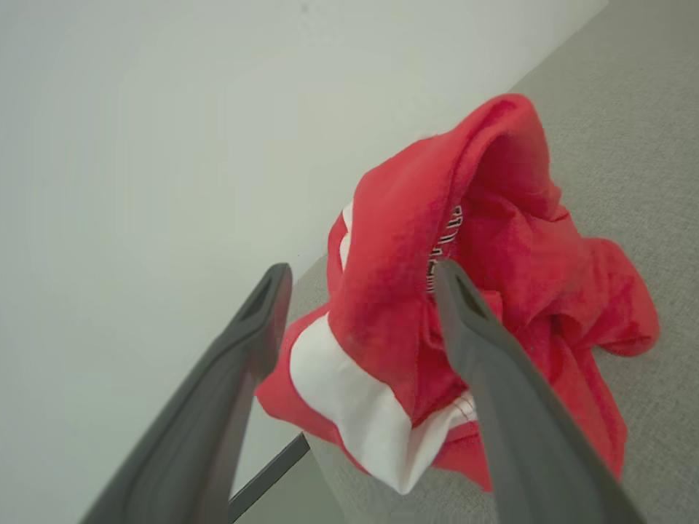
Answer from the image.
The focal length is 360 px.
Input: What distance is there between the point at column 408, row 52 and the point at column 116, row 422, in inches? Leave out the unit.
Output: 25.8
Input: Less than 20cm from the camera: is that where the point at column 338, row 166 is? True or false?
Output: False.
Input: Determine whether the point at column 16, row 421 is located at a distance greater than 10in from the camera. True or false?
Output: True.
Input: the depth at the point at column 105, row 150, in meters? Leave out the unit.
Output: 0.360
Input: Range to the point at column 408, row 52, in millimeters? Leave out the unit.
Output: 478
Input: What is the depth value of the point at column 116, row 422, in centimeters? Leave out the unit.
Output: 50.0
